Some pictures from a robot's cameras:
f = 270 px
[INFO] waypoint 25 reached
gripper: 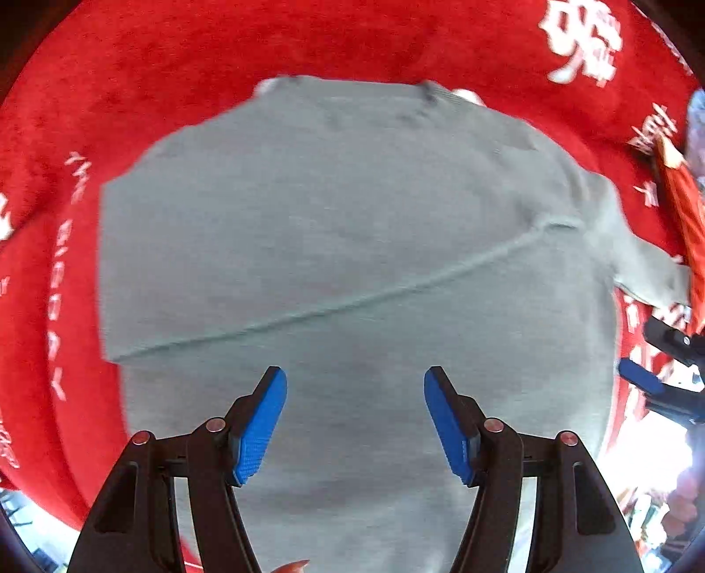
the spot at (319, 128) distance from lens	18.4 cm
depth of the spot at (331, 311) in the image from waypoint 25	16.1 cm
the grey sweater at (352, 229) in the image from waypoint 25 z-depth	16.9 cm
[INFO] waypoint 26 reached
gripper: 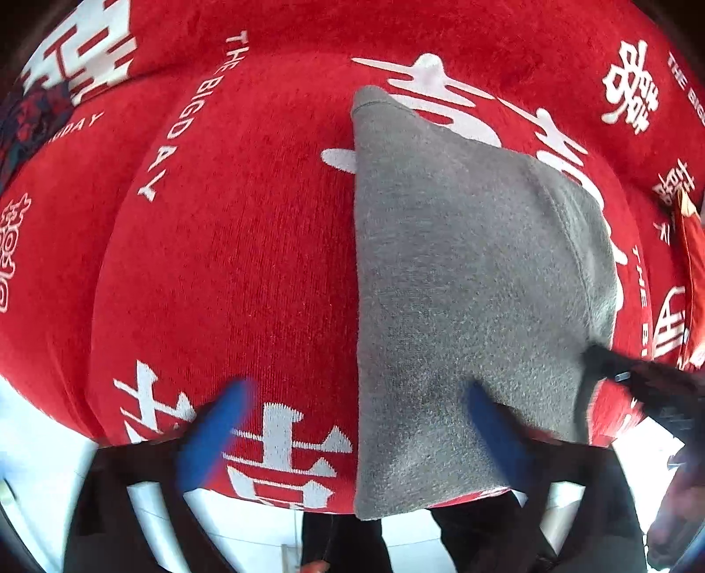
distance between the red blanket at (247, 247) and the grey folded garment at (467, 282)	14.4 cm
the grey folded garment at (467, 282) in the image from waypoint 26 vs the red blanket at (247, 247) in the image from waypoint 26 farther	The red blanket
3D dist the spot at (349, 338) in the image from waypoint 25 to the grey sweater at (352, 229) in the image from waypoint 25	6.8 cm
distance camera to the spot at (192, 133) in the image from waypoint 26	19.9 cm
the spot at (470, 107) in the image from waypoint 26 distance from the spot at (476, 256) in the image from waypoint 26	23.3 cm
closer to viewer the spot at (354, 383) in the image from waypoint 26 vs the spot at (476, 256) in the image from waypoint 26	The spot at (476, 256) in the image from waypoint 26
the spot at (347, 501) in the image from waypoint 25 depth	14.2 cm
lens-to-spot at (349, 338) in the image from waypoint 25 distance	16.0 cm
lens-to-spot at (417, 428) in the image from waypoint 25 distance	15.4 cm
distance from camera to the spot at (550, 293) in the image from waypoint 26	14.2 cm
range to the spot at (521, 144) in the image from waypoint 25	20.4 cm
